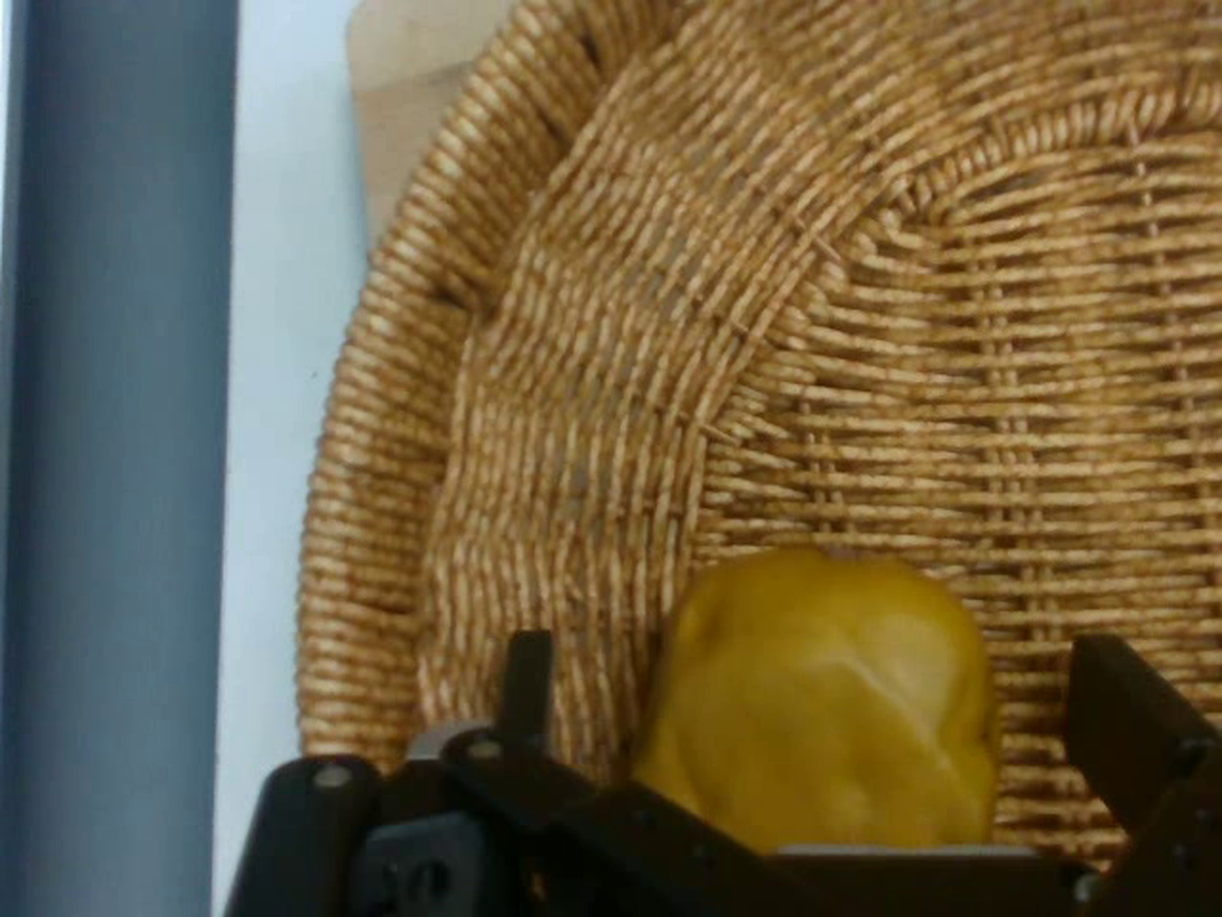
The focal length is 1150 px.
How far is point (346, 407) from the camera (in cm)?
15.7
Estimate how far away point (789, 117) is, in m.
0.197
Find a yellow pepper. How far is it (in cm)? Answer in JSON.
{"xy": [825, 711], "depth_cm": 15.8}
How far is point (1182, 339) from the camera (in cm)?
19.7
